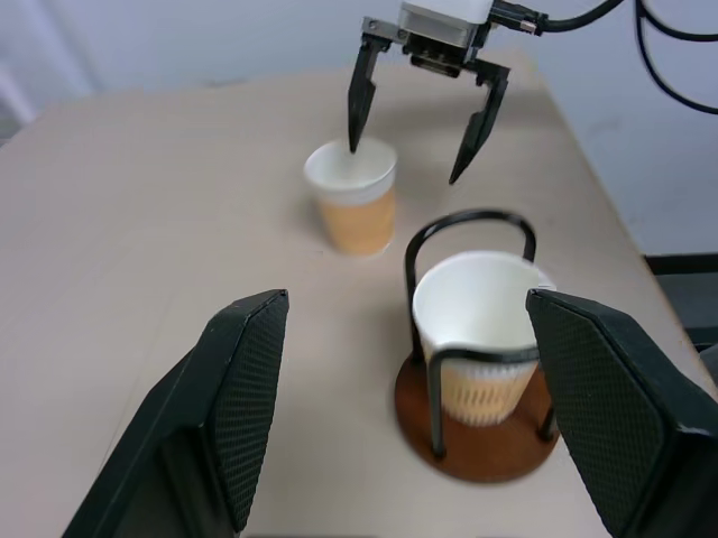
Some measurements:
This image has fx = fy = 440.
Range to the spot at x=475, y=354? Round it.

20cm.

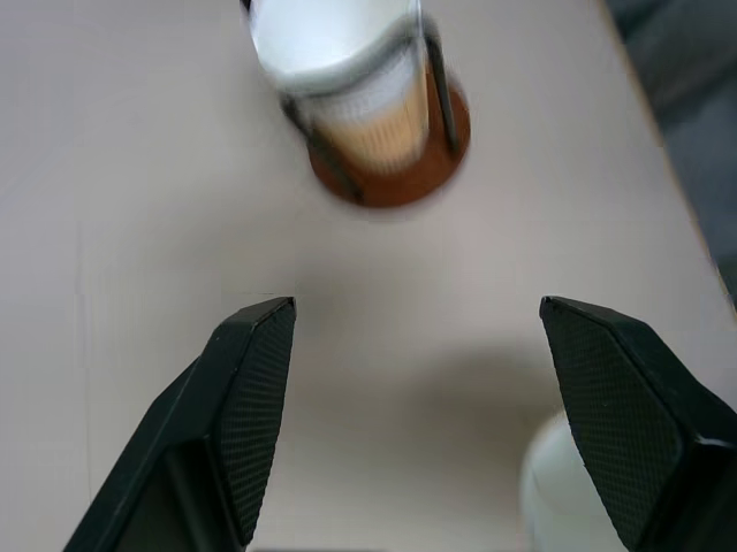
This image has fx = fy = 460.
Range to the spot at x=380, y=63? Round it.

17cm.

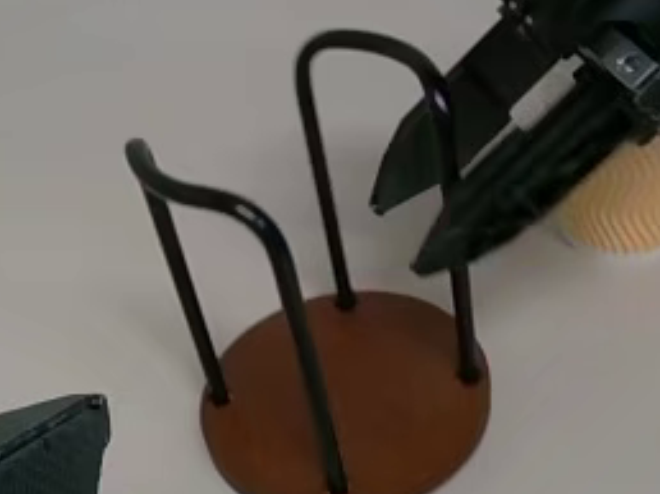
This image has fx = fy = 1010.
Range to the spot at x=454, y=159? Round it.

33cm.

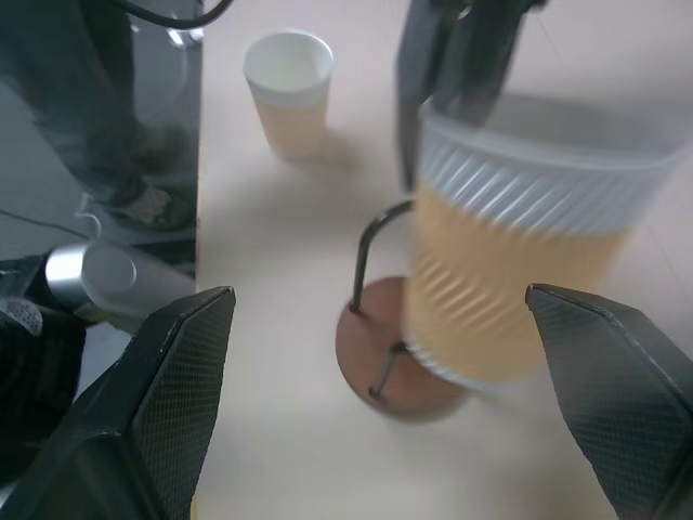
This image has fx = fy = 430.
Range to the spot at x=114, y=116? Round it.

84cm.

